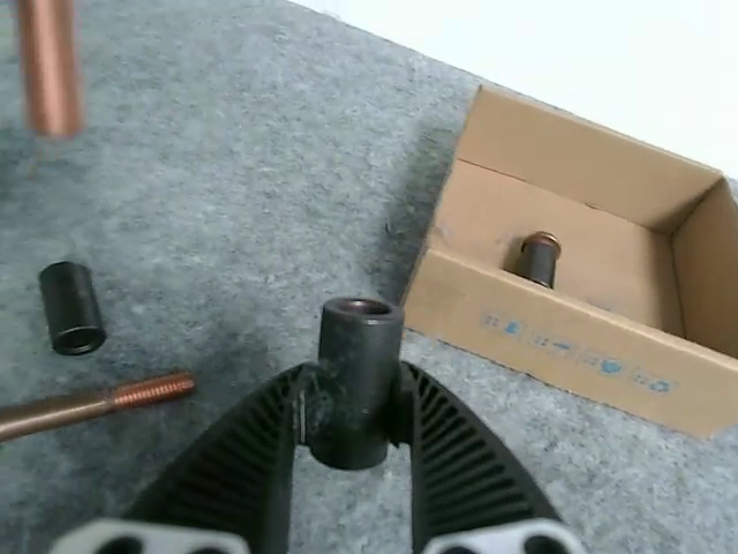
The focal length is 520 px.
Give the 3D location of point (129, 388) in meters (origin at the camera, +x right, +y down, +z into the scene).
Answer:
(-0.088, 0.038, 0.181)

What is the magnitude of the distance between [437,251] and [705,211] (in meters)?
0.196

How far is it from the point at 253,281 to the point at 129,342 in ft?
0.184

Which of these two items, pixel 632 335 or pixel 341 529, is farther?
pixel 632 335

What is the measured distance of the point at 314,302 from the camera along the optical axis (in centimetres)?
23.4

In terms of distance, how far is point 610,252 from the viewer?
30.9 cm

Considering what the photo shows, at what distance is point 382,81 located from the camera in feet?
1.246

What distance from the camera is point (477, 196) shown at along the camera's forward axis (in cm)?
31.4

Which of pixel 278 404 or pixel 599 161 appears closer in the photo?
pixel 278 404

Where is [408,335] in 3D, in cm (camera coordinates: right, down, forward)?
(1.2, 2.6, 23.5)

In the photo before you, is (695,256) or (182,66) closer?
(695,256)

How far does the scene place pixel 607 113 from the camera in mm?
413

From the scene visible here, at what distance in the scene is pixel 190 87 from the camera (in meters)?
0.321

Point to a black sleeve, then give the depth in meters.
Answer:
(358, 335), 0.111 meters

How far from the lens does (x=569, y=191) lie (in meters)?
0.331

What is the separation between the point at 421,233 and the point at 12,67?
25.2 centimetres

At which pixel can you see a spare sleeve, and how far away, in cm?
(70, 307), 19.2 cm

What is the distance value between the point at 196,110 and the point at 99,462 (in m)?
0.210

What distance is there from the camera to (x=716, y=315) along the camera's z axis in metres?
0.255

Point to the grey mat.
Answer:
(230, 173)
